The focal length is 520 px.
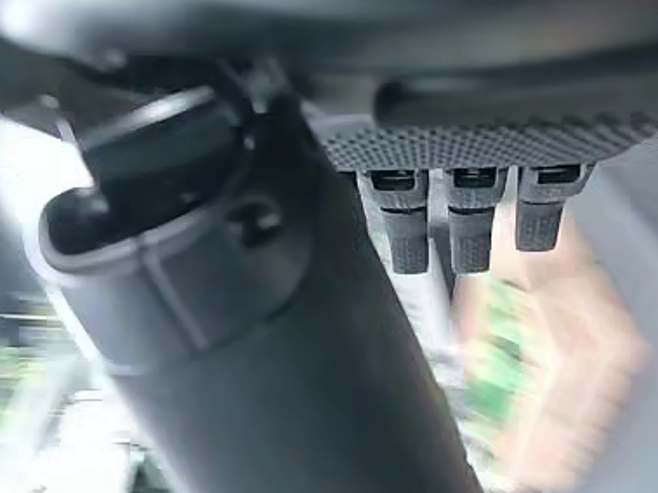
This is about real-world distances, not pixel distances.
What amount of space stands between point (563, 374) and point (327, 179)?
714 millimetres

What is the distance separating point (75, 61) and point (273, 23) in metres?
0.019

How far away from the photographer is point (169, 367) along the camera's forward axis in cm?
6.0

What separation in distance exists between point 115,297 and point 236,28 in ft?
0.092

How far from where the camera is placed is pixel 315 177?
2.40 inches

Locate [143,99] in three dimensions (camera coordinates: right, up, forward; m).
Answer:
(-0.017, 0.014, 0.056)

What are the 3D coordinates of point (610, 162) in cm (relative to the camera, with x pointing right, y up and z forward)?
(42.3, 12.9, 76.4)

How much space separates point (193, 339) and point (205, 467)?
2.0 centimetres

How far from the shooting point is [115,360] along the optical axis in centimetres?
6.1

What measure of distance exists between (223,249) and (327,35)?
0.022 m

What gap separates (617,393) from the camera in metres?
0.604

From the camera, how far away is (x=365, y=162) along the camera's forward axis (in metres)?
0.087

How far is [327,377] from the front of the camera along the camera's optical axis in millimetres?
63

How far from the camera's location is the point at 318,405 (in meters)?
0.063

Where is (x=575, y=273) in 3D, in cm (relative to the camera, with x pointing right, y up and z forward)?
(34.6, -3.5, 70.1)

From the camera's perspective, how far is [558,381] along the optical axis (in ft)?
2.245

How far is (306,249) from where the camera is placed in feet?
0.193
